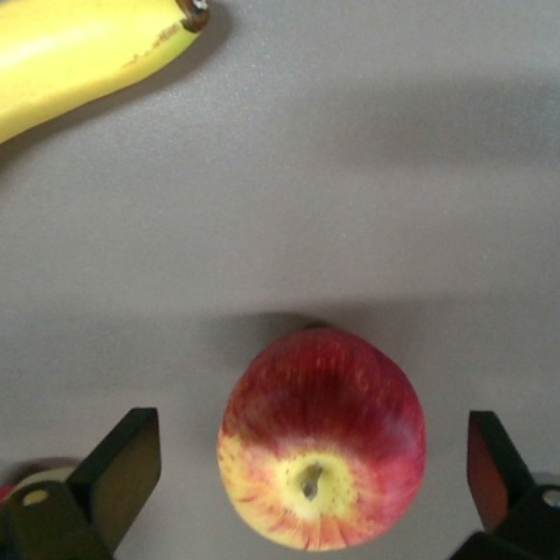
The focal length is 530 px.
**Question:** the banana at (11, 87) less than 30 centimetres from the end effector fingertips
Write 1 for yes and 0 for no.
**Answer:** 1

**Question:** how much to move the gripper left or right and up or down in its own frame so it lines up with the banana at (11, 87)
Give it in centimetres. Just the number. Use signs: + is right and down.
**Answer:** [-9.8, -11.1]

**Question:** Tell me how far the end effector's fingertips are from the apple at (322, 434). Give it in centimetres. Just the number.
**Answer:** 0.3

